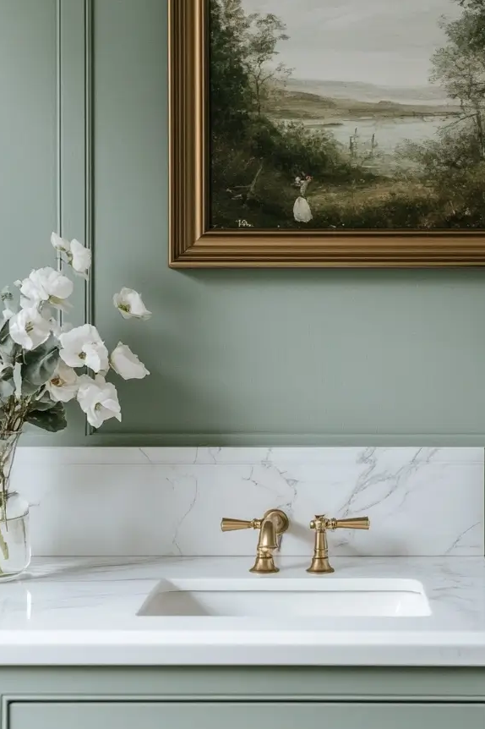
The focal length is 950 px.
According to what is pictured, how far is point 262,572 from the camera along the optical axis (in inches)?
64.9

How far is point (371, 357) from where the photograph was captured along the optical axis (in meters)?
1.76

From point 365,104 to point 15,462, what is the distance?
0.92m

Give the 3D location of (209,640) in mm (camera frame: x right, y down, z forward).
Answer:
(-44, 367, 1296)

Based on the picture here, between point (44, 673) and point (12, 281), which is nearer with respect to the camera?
point (44, 673)

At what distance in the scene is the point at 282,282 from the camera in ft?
5.80

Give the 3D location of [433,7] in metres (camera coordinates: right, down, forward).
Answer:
(0.35, -0.66, 1.71)

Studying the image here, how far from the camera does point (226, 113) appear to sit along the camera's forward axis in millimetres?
1741

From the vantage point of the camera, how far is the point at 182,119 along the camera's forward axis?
173cm

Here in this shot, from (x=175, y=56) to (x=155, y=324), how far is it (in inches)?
19.5

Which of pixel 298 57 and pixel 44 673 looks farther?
pixel 298 57

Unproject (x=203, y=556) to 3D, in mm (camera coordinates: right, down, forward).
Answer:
(-71, 348, 1765)

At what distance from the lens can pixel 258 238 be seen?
1737 mm

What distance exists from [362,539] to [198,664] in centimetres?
54

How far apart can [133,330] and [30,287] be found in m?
0.26

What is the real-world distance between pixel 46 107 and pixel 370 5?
0.63 m

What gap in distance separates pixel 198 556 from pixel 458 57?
1033 mm

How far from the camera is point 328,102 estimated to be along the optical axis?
1733 mm

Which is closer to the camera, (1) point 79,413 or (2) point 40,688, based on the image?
(2) point 40,688

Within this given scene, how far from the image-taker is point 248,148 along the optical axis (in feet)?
5.72

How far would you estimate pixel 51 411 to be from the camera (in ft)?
5.39
